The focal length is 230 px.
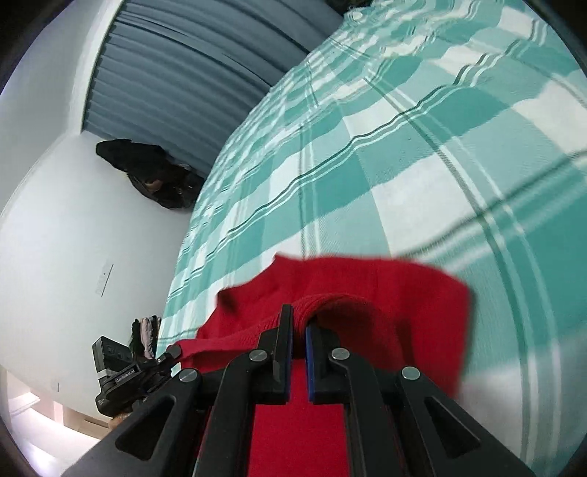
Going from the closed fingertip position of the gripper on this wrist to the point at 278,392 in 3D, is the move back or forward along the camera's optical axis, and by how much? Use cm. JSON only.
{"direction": "back", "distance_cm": 6.4}

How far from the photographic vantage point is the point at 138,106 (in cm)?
159.9

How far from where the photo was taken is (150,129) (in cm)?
186.6

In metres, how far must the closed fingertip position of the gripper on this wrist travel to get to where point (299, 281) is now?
0.101

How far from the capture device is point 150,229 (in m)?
2.046

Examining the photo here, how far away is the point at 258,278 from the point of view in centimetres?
29.0

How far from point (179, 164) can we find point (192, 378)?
8.863 feet

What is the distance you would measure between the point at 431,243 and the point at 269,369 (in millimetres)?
141

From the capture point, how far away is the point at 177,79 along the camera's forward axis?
57.80 inches

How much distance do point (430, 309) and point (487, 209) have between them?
8.4cm

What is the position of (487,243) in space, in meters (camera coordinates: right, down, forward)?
(0.128, -0.006, 0.111)

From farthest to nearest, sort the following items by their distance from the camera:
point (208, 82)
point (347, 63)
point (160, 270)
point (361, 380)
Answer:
1. point (160, 270)
2. point (208, 82)
3. point (347, 63)
4. point (361, 380)

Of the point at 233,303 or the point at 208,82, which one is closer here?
the point at 233,303

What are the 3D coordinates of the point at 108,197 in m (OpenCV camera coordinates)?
(-2.010, -0.577, 1.732)

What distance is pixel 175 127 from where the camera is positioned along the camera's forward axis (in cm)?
192.5

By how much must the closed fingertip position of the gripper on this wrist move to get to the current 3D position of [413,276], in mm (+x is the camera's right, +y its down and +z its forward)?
(81, -19, 15)

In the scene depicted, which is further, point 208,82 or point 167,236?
point 167,236

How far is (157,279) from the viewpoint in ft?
6.369

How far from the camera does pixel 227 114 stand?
74.95 inches

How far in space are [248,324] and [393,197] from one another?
8.79 inches

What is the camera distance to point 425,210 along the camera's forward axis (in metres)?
0.161

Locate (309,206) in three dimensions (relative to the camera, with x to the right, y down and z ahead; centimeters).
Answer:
(1.6, -5.7, 28.5)

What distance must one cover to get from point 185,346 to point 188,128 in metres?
2.457

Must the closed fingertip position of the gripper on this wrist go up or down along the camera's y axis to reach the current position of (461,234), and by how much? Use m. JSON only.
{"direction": "up", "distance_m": 0.049}

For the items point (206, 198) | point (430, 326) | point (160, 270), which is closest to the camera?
point (430, 326)

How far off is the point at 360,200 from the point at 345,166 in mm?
68
